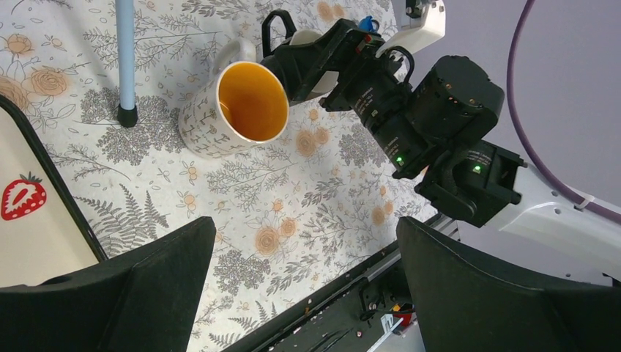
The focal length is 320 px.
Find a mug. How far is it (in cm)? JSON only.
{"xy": [255, 103], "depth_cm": 38.8}
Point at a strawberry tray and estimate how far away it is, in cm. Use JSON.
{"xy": [50, 247], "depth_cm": 29.7}
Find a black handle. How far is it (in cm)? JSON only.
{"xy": [290, 26], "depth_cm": 39.3}
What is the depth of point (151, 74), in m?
0.376
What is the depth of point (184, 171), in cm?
39.1
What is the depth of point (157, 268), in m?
0.092
